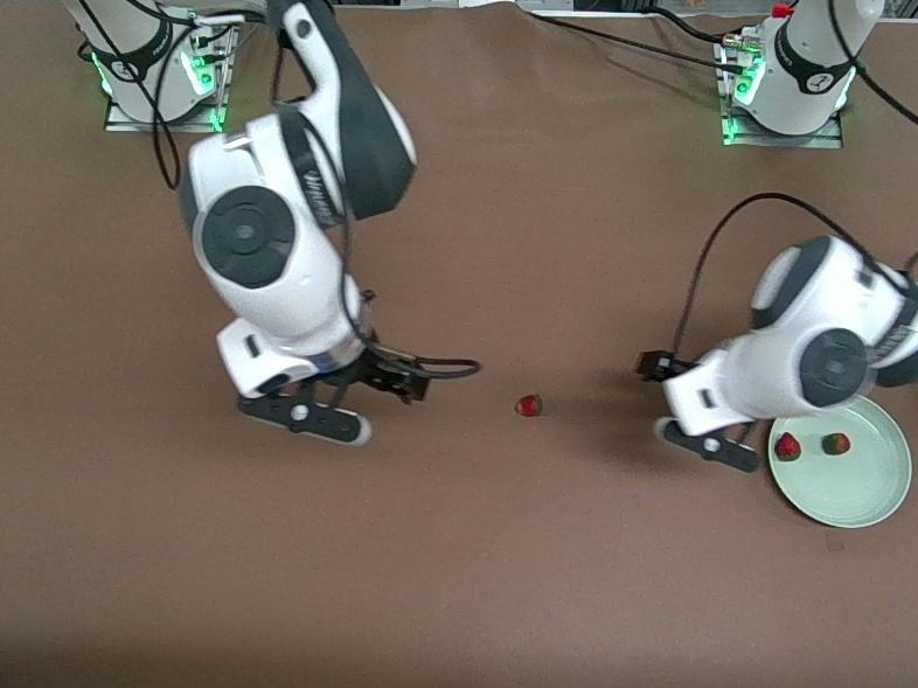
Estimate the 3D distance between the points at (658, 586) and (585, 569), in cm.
9.9
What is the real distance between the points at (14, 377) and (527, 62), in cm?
94.1
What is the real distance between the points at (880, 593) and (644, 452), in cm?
35.9
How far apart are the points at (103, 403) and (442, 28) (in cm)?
83.2
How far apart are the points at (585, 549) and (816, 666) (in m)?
0.33
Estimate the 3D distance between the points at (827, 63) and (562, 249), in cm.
46.0
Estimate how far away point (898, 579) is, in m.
1.02
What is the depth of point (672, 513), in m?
1.05
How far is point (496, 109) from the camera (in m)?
1.25
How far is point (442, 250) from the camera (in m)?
1.19
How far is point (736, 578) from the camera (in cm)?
102.6
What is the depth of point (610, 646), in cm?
99.9
